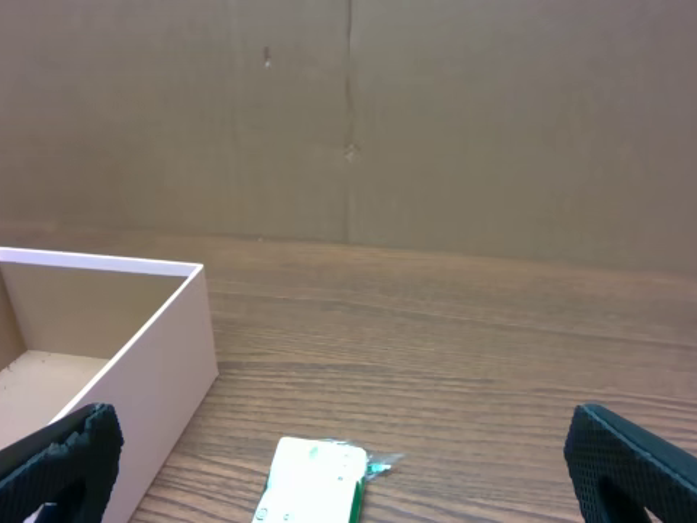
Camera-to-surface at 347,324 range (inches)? The scene depth at the surface at 347,324 is 18.6 inches.
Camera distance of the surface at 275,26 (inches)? The camera's distance to the surface at 275,26 comes out to 21.3 inches.
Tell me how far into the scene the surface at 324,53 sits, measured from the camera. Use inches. The estimated depth of the surface at 324,53 from the camera is 21.5 inches.
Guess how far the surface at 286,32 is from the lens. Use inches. Seen from the camera, the surface at 286,32 lies at a depth of 21.3 inches.
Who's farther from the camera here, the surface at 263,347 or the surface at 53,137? Comparing the surface at 53,137 and the surface at 263,347, the more distant object is the surface at 53,137.
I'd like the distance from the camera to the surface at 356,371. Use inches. The surface at 356,371 appears at a camera distance of 16.0 inches.
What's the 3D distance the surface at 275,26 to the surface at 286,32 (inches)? Measured in 3D, the distance from the surface at 275,26 to the surface at 286,32 is 0.6 inches.
